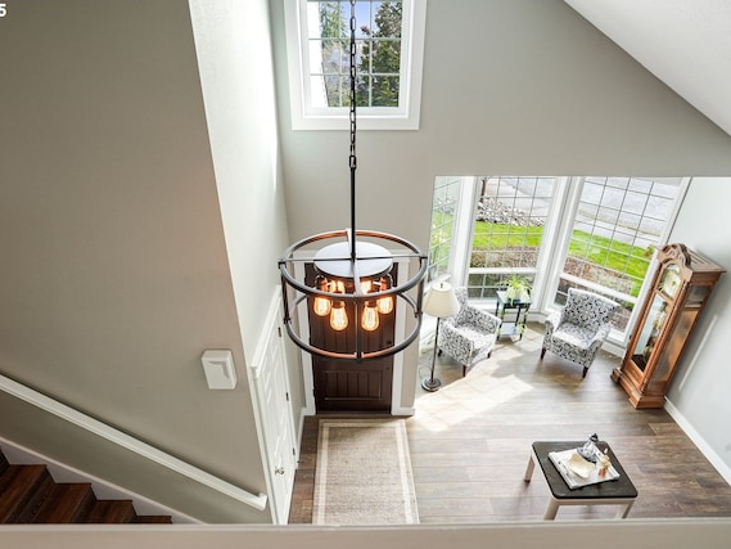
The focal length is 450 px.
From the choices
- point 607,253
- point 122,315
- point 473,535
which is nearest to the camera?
point 473,535

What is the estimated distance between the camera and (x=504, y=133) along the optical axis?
11.5 ft

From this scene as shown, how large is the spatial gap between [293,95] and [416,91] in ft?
3.00

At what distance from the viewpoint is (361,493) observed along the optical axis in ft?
13.3

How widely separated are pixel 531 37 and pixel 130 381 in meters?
3.44

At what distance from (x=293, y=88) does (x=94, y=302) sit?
80.9 inches

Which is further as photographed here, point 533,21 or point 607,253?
point 607,253

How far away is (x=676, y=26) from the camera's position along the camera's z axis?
8.29 ft

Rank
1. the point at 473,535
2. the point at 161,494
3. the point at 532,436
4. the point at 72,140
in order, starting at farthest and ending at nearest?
the point at 532,436, the point at 161,494, the point at 72,140, the point at 473,535

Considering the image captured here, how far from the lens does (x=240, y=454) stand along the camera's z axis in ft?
9.24

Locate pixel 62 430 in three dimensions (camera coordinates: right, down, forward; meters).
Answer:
(-1.72, 0.88, 2.55)

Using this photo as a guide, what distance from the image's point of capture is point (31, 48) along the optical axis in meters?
1.70

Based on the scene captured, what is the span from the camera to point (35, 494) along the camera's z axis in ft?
8.26

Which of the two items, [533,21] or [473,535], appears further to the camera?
[533,21]

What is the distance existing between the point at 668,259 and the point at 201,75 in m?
4.67

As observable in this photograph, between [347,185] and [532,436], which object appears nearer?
[347,185]

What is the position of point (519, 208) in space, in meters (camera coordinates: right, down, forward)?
(1.95, -0.83, 5.77)

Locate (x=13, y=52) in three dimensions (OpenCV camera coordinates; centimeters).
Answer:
(-135, -85, 171)

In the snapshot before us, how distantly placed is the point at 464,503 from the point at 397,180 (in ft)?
9.39

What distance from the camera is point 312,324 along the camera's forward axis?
4.36 metres

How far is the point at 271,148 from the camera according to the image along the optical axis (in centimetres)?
323

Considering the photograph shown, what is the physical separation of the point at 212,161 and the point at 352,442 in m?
3.43

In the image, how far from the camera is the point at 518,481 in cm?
421
